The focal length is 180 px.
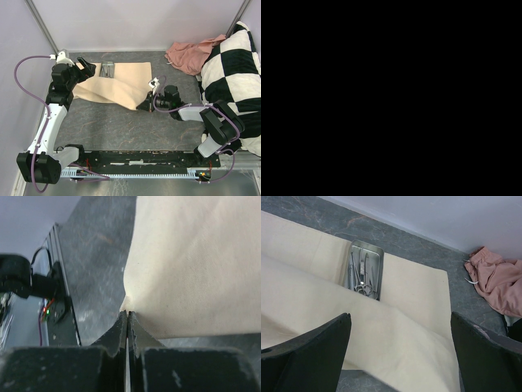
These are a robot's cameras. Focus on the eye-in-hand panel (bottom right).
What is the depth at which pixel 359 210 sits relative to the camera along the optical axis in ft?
1.728

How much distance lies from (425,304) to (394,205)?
0.309 metres

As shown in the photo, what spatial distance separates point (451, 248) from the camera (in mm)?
671

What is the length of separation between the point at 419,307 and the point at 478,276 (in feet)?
0.958

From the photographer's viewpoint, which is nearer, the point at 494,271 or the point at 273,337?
the point at 273,337

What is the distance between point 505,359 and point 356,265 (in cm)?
42.6

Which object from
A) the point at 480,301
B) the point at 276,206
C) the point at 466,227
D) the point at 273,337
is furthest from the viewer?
the point at 480,301

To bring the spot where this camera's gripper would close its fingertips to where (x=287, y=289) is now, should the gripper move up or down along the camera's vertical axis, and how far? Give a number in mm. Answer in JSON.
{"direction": "up", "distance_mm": 28}

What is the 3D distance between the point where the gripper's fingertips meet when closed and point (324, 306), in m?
0.236

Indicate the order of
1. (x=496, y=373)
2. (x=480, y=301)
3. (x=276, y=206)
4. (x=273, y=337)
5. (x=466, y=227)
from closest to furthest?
(x=496, y=373) < (x=273, y=337) < (x=276, y=206) < (x=466, y=227) < (x=480, y=301)

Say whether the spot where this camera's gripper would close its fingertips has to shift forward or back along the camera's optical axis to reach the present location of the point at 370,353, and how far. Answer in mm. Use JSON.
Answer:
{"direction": "forward", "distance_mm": 210}

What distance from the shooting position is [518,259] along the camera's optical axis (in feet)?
2.343

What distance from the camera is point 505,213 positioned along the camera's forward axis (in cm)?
53.3

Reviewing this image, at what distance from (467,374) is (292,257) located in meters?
0.410

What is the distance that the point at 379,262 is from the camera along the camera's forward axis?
1.624ft

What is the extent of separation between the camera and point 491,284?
65.8 centimetres

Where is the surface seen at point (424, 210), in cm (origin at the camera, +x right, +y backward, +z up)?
(10.2, -54.1, 25.8)

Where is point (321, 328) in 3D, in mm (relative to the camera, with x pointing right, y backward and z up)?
(-42, -109, -21)

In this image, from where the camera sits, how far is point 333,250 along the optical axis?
1.452ft

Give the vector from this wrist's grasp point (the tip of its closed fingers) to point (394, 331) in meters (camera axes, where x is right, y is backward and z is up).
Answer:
(0.000, -0.241, -0.063)

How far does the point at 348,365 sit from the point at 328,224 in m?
0.347

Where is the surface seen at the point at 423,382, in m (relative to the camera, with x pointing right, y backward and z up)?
(0.067, -0.360, -0.183)

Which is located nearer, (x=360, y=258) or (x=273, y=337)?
(x=273, y=337)

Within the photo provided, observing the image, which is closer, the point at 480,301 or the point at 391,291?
the point at 391,291

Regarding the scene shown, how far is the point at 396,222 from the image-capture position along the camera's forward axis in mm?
575

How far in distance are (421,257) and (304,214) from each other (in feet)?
1.142

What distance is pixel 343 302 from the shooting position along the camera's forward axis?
1.184ft
